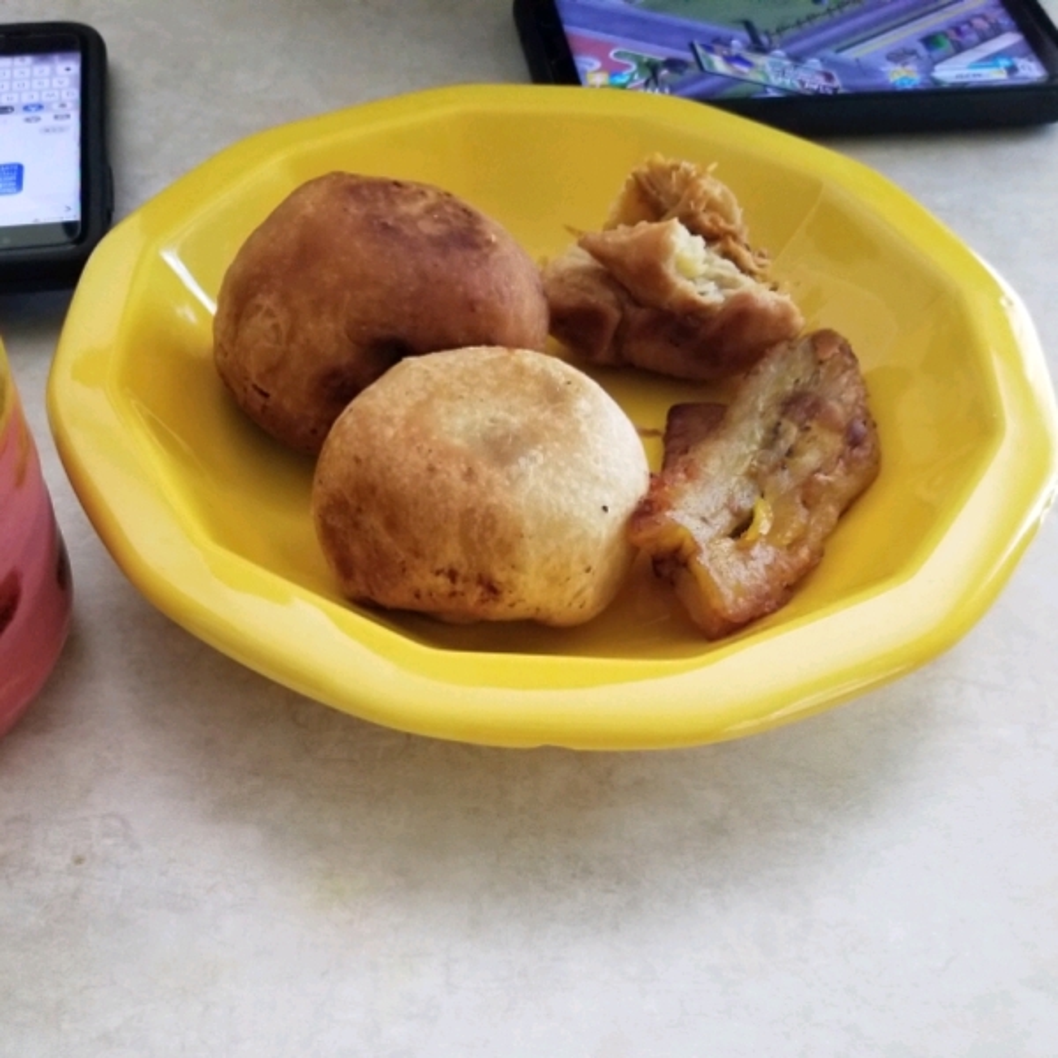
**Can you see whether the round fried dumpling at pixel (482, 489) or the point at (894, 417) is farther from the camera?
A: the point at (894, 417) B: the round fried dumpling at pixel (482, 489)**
A

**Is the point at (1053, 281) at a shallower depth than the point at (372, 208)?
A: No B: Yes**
A

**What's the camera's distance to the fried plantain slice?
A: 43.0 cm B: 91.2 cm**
A

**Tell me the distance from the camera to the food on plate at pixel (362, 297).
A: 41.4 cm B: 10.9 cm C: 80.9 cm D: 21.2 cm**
A

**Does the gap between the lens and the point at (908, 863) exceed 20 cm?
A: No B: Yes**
B

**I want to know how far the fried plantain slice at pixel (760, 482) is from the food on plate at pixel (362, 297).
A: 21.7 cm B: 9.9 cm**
B

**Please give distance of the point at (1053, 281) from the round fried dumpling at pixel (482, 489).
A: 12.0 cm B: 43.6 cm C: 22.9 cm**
C

